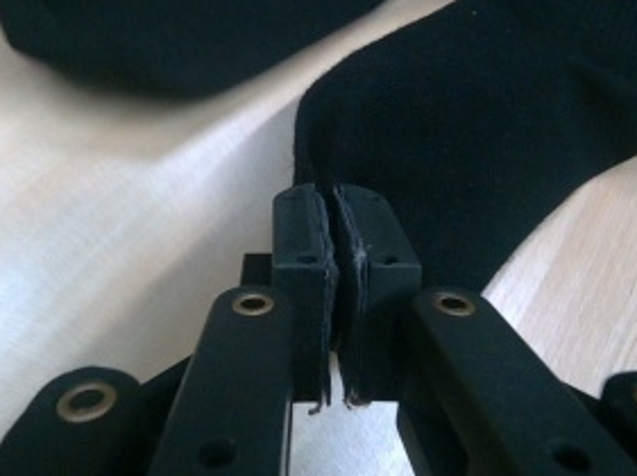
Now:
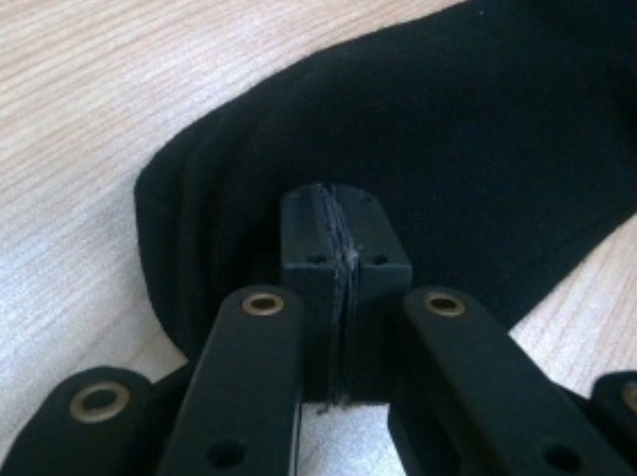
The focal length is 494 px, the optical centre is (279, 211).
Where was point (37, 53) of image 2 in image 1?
out of view
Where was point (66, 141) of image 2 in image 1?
out of view
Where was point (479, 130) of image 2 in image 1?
out of view
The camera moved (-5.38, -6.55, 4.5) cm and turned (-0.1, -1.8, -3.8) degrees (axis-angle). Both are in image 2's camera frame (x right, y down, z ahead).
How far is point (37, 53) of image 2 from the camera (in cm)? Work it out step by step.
In image 1: out of view, so can't triangulate
Depth by eye: about 12.4 cm
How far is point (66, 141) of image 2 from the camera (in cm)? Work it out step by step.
In image 1: out of view, so can't triangulate
Depth by eye: about 11.6 cm
